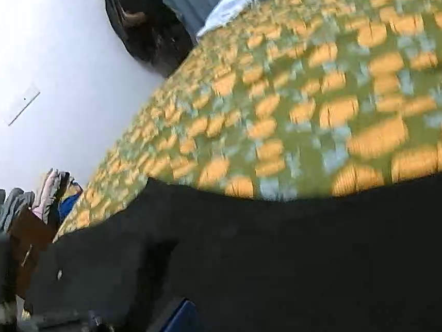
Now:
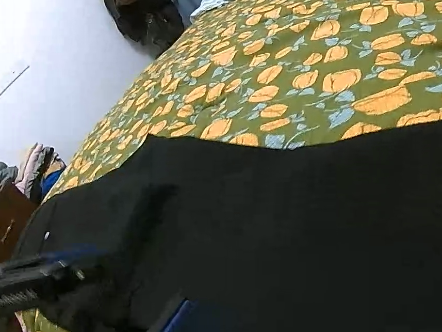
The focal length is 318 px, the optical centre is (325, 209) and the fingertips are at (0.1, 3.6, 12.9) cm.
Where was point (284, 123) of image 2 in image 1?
[279, 166]
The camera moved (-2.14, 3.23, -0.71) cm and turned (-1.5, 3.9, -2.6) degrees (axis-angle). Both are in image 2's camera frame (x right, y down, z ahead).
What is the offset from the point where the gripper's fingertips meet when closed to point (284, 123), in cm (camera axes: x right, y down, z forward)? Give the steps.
Same point in image 1: (279, 166)
Lens distortion: too large to triangulate
Estimated depth ≈ 29.7 cm
Right of the camera ≈ -4.0 cm
Down from the camera ≈ -8.3 cm
Offset = (right, down, depth) − fingertips = (-4.0, -8.3, 29.7) − (0.1, 3.6, 12.9) = (-4.1, -11.9, 16.8) cm
Between the fingers? no
